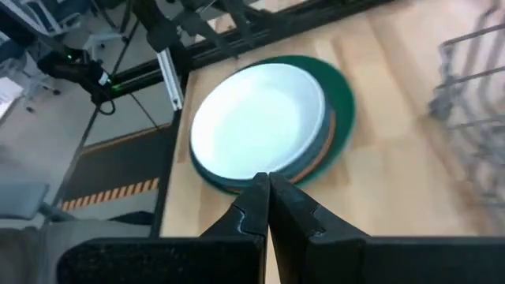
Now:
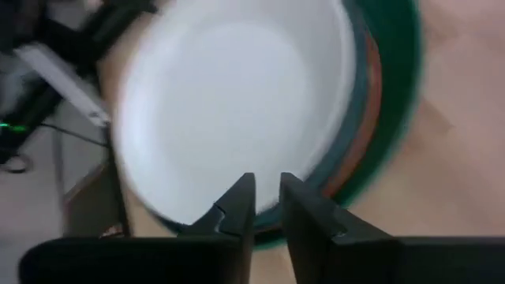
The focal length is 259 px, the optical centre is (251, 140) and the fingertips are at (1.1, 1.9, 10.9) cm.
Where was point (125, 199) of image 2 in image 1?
[176, 147]
